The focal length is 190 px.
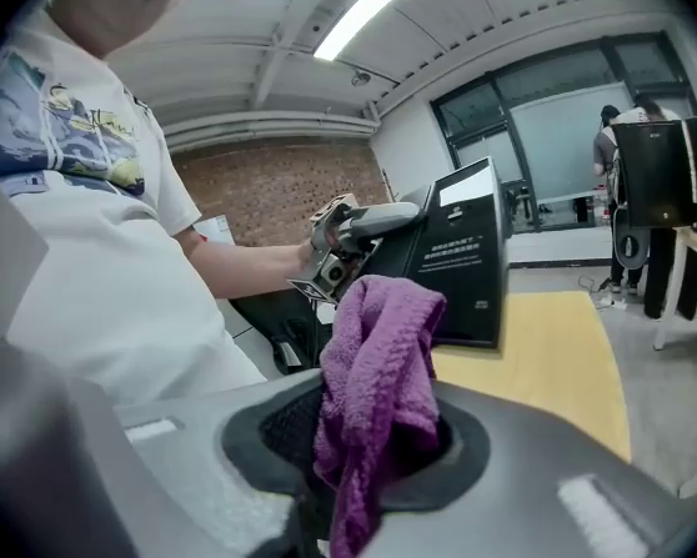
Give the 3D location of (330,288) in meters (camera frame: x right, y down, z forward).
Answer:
(-0.021, 0.012, 0.224)

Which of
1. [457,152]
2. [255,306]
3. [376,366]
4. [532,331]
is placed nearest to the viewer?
[376,366]

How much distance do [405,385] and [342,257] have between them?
171mm

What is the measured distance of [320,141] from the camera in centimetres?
215.5

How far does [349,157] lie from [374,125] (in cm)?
56.4

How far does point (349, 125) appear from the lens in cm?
203.4

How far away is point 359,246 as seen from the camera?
21.4 centimetres

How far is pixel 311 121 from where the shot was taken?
5.774ft

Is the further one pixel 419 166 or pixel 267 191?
pixel 419 166

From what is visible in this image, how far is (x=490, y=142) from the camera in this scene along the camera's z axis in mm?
1688

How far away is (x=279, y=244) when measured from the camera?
1886mm

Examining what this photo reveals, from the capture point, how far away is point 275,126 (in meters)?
1.575

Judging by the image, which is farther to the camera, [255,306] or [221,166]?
[221,166]

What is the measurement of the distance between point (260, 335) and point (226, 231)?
71.8cm

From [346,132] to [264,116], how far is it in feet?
3.933

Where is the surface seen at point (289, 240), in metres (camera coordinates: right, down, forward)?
(-0.626, -0.408, 1.948)

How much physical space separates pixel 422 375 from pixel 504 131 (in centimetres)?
291.7

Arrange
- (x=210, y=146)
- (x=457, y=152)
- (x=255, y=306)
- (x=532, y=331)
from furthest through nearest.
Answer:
(x=457, y=152) → (x=210, y=146) → (x=255, y=306) → (x=532, y=331)

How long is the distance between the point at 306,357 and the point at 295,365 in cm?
7.6

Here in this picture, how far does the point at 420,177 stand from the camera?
2.359m

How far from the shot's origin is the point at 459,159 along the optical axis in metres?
2.061

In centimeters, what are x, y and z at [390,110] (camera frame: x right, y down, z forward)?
(56.5, -240.8, 215.6)

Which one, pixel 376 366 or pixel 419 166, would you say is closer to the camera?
pixel 376 366
